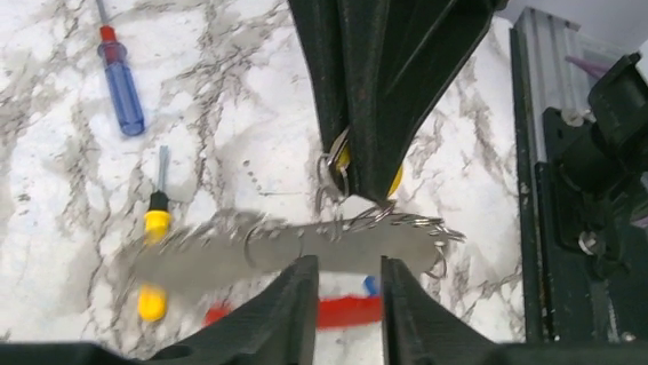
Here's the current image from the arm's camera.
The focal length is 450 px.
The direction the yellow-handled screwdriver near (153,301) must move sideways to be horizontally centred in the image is right.
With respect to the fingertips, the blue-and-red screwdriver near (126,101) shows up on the left side of the frame.
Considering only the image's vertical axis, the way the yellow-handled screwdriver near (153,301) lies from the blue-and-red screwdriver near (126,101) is down.
